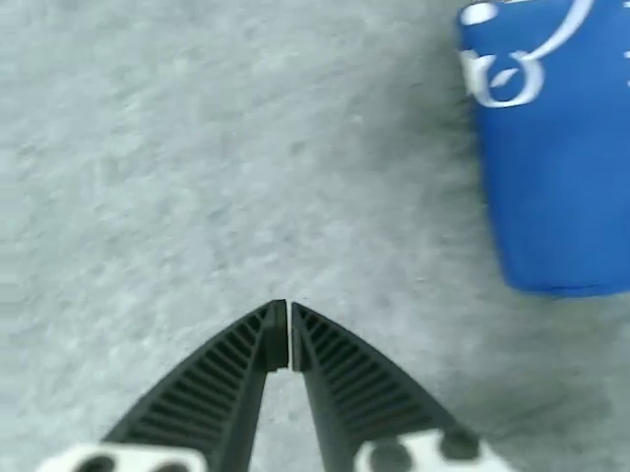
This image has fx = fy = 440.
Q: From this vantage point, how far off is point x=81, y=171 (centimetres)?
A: roughly 26.7 centimetres
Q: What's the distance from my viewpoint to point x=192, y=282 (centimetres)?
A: roughly 26.4 centimetres
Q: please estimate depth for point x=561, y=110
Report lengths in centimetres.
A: roughly 20.8 centimetres
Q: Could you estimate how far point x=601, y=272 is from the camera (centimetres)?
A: roughly 21.2 centimetres
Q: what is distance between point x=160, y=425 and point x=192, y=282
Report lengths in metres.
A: roughly 0.187 metres
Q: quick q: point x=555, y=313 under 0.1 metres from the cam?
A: no
